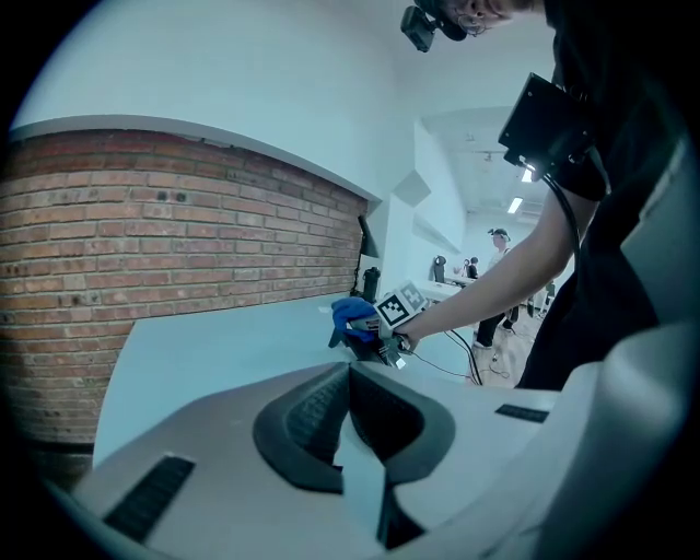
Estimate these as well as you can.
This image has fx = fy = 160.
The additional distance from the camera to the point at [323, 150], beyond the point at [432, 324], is 32.6 centimetres.
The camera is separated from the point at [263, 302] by 73.5 centimetres.
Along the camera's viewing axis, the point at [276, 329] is 53.7 centimetres out.
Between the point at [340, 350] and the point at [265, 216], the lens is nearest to the point at [340, 350].
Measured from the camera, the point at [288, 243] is 77.8 centimetres away.
